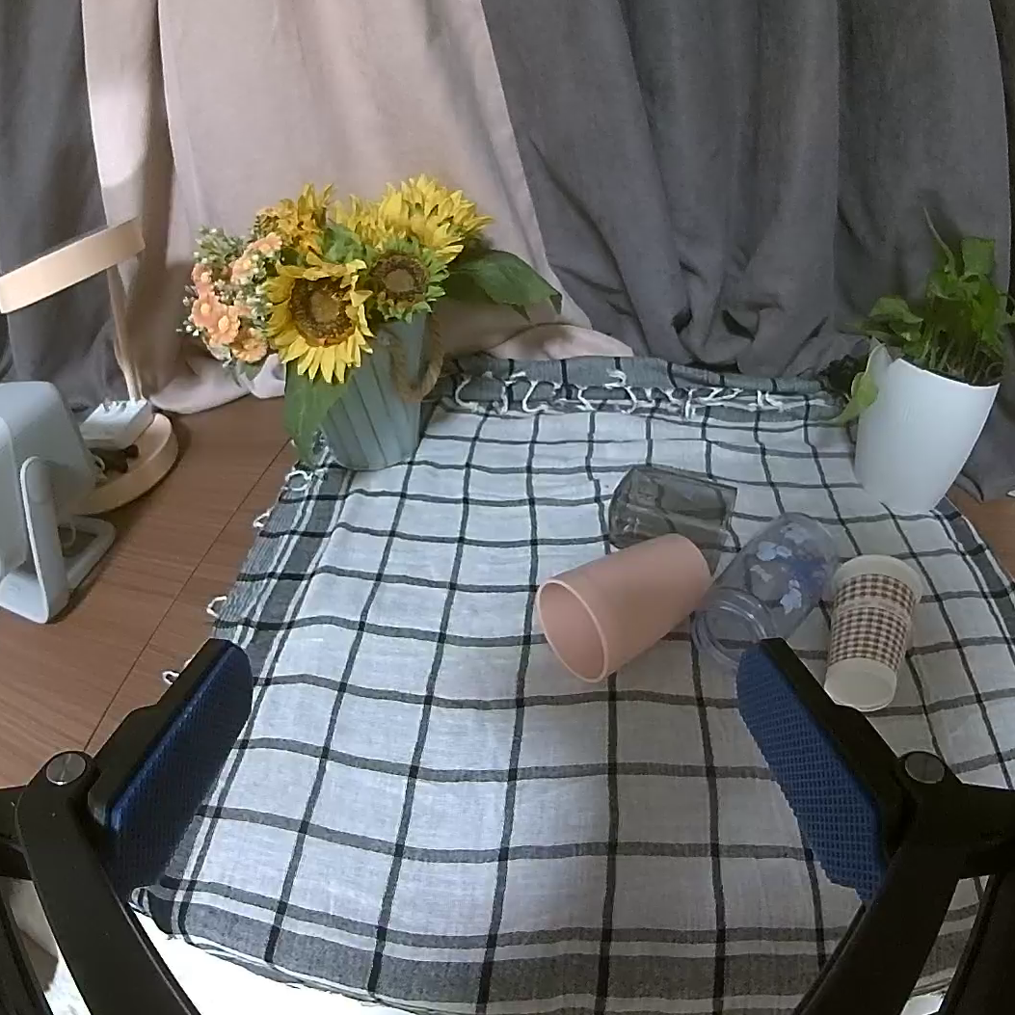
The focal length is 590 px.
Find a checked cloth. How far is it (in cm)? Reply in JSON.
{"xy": [433, 823], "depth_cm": 29.6}
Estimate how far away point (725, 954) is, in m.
0.21
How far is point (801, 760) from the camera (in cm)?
7.7
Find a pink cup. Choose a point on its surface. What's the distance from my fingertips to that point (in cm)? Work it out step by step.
Where the fingertips would meet: at (493, 628), depth ≈ 13.1 cm
Pink cup: at (615, 605), depth ≈ 34.2 cm
Ahead = object depth − fingertip depth = 34.2 − 13.1 = 21.1 cm
Right of the fingertips ≈ 7.2 cm
Down from the fingertips ≈ 4.4 cm
Distance = √(ahead² + right² + down²) = √(21.1² + 7.2² + 4.4²) = 22.7 cm
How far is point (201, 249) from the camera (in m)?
0.40
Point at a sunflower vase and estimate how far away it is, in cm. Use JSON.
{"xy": [374, 423], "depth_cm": 54.9}
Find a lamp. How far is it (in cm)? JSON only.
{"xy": [127, 423], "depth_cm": 59.9}
